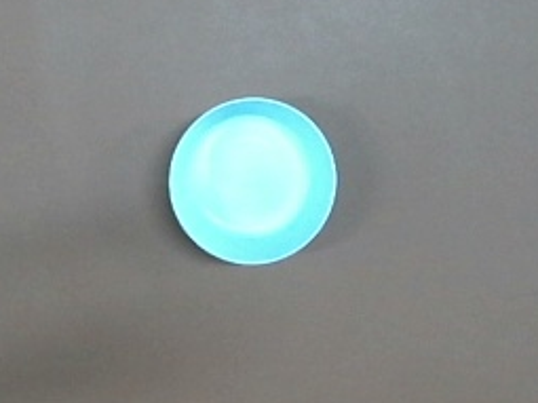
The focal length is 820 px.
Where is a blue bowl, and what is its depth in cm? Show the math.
Position in the image: (254, 169)
Endpoints: (193, 240), (311, 122)
Size in the image = √((311 − 193)² + (240 − 122)²) = 167 px
Actual size ≈ 12.4 cm
Depth = focal length × actual size ÷ size in the image = 820 × 12.4 ÷ 167 = 60.9 cm
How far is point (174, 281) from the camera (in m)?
0.64
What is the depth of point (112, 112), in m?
0.62
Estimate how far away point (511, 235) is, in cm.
63.9
